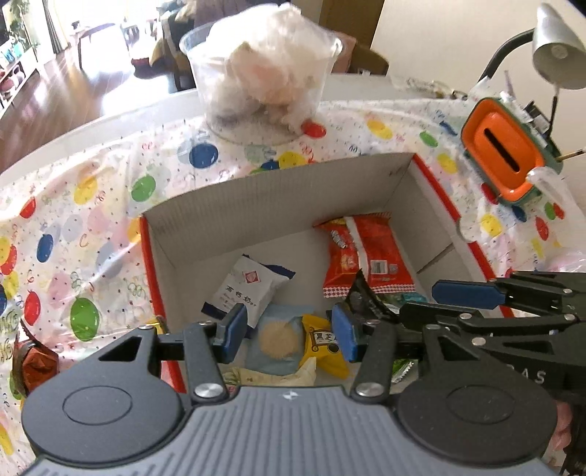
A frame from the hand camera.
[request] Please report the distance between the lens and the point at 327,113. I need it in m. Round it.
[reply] 0.45
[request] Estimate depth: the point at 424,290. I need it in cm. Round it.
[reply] 31
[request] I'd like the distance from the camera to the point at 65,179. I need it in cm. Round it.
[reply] 32
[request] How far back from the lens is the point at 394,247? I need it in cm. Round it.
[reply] 29
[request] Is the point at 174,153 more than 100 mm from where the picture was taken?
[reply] yes
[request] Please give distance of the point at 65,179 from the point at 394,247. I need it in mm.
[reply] 493
